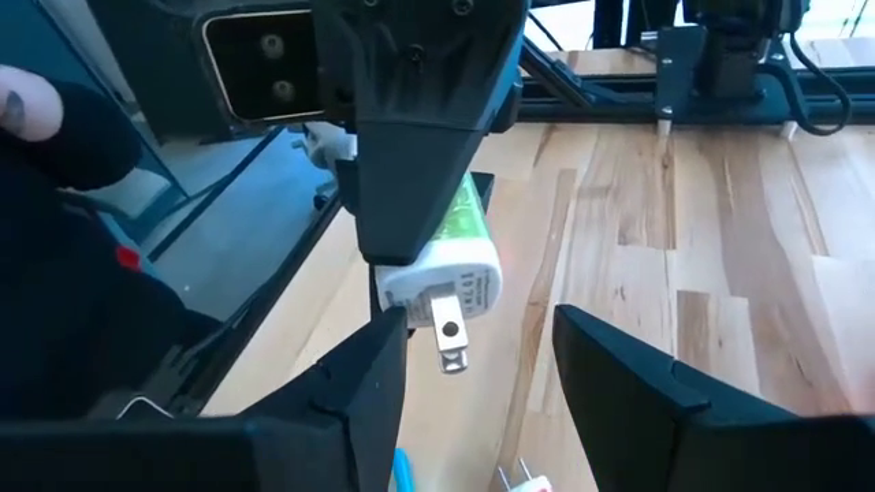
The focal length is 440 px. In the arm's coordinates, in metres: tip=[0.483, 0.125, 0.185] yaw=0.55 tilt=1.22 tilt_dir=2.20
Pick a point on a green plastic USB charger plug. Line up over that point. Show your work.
Green plastic USB charger plug: pixel (445, 260)
Where the gripper would land: (488, 319)
Error right in the picture ≈ -0.006 m
Error up in the picture ≈ 0.003 m
Picture right, in the arm's axes = (cos(yaw), sin(yaw)) = (cos(0.55), sin(0.55)) = (0.853, 0.523)
Picture up, in the arm's axes = (-sin(yaw), cos(yaw)) = (-0.523, 0.853)
Move = error right × picture right + error up × picture up = -0.006 × (0.853, 0.523) + 0.003 × (-0.523, 0.853) = (-0.007, -0.001) m
New position = tip + move = (0.483, 0.125) + (-0.007, -0.001) = (0.476, 0.124) m
Distance to move = √((-0.007)² + (-0.001)²) = 0.007 m
Lined up before moving (within 0.02 m)? 0.007 < 0.02, so yes
